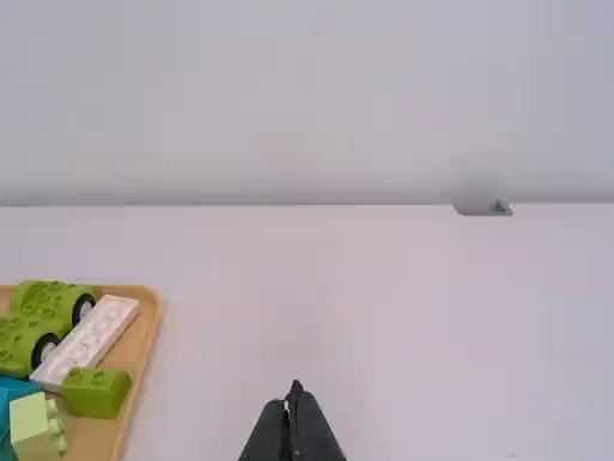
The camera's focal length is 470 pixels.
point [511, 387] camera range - 13 inches
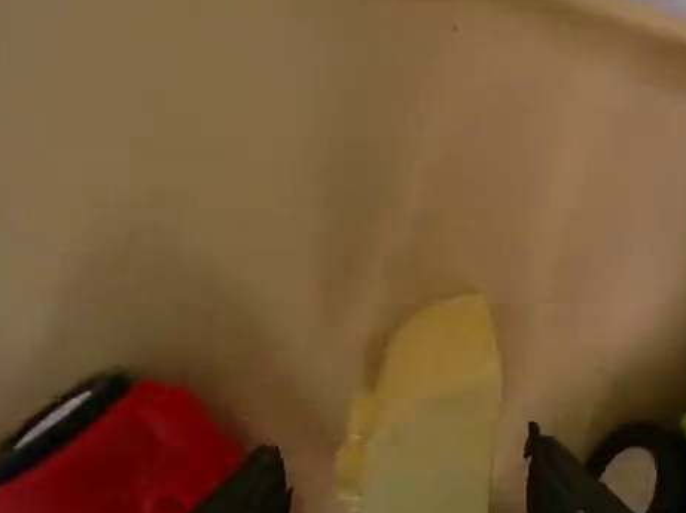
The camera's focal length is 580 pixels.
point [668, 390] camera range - 4 inches
